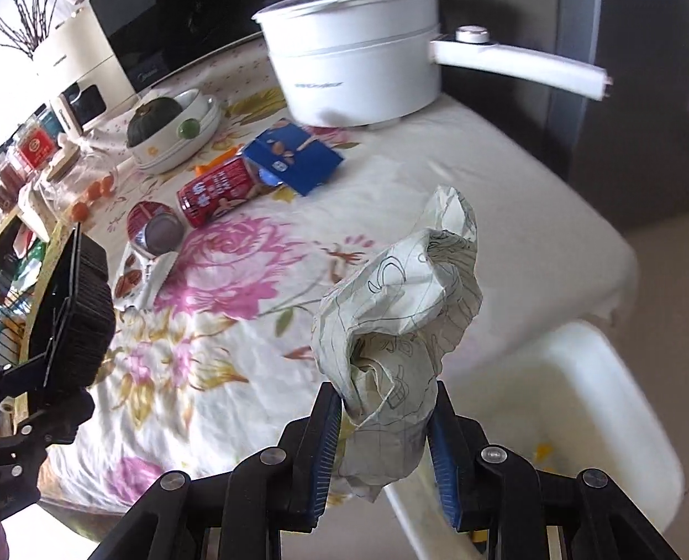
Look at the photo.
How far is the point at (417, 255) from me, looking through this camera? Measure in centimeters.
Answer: Maybe 9.5 centimeters.
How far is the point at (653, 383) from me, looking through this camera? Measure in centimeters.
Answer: Maybe 37.3 centimeters.
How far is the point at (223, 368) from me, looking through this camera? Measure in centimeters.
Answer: Maybe 24.7 centimeters.
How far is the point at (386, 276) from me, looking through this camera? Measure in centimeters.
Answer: Maybe 10.1 centimeters.
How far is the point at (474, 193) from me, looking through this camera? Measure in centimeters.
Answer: Maybe 29.1 centimeters.
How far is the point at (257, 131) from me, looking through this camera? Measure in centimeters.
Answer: Maybe 46.5 centimeters.
